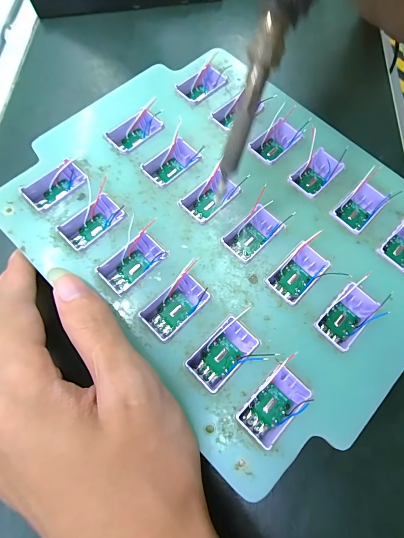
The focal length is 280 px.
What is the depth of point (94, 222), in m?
0.147
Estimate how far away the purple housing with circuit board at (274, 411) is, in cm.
12.8
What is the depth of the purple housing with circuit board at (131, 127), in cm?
17.3
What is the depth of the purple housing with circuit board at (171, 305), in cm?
14.1
